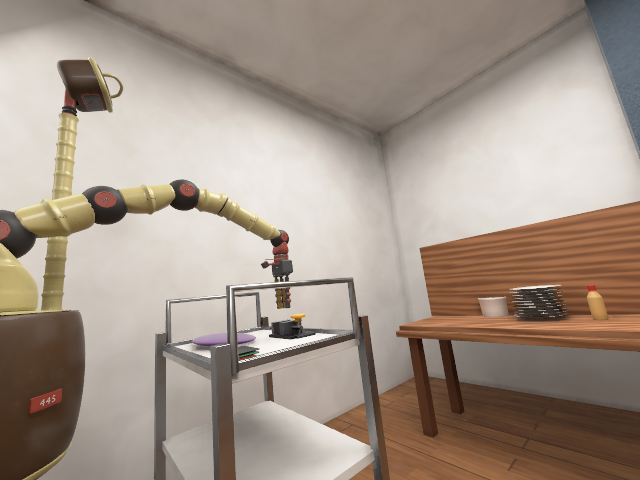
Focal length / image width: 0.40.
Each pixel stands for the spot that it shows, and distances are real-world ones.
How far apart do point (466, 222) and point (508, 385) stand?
4.964ft

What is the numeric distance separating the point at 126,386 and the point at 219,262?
0.839 m

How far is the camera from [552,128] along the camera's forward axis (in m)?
2.244

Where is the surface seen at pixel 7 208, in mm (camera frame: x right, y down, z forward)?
(-1507, -152, 1309)

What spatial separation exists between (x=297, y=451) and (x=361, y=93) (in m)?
2.960

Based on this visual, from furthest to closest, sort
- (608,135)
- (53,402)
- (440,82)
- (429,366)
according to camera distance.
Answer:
(429,366) → (440,82) → (608,135) → (53,402)

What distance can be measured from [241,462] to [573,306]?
1995 mm

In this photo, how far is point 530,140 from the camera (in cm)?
235.5

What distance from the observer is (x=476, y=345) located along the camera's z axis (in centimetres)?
261.3

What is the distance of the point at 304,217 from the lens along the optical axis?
248.9 centimetres

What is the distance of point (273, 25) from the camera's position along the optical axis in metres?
2.004

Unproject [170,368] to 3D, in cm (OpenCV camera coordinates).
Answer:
(-87.4, 75.1, 158.7)

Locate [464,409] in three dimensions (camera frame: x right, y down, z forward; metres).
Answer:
(1.138, 1.335, 2.137)

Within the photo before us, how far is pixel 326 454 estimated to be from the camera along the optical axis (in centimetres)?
88.4

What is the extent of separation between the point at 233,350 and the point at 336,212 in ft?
7.301

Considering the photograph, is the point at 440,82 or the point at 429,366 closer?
the point at 440,82

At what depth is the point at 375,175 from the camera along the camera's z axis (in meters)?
3.370

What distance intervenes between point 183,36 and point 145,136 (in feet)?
2.873

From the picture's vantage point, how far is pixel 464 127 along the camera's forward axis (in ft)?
9.135

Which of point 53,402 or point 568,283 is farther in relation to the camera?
point 568,283

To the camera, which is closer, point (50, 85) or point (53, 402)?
point (53, 402)

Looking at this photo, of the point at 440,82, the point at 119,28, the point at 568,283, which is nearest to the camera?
the point at 568,283

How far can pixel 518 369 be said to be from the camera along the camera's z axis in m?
2.352
